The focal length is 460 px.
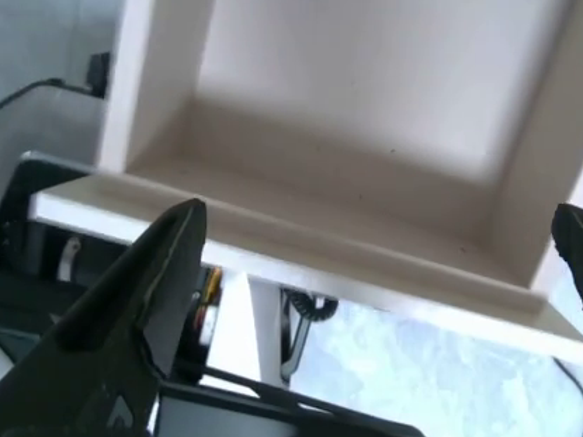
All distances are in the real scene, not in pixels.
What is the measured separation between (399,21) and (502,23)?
0.098 m

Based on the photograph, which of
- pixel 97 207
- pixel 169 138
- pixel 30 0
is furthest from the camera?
pixel 30 0

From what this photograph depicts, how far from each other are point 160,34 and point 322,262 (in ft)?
0.709

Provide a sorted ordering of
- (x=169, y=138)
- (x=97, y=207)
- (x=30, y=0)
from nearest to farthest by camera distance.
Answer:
(x=97, y=207), (x=169, y=138), (x=30, y=0)

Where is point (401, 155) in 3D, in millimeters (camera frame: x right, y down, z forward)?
(111, -64, 457)

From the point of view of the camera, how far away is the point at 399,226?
0.445m

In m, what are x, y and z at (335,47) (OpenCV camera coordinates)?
(0.042, -0.163, 0.437)

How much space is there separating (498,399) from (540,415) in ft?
0.341

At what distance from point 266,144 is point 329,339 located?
1.768 feet

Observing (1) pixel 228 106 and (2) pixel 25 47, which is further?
(2) pixel 25 47

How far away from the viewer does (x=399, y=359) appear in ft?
2.918

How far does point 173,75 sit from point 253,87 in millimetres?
80

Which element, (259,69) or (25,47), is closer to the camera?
(259,69)

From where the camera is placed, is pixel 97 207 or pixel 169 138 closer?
pixel 97 207

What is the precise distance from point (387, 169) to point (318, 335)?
524 mm

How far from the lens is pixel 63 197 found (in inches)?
11.94

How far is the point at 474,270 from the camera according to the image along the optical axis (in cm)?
36.5

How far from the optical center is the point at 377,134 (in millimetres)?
454

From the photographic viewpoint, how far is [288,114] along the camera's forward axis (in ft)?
1.502

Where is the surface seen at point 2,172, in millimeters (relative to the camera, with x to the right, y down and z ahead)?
(-359, -58, 624)

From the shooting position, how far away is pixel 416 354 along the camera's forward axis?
881 millimetres

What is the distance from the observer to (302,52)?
0.441m

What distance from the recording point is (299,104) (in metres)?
0.454
